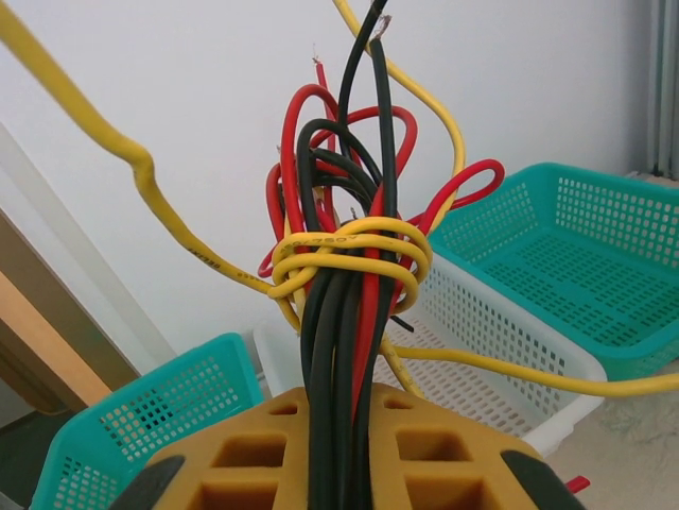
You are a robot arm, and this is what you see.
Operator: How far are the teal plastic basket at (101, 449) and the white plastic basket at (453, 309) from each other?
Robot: About 49.8 centimeters apart.
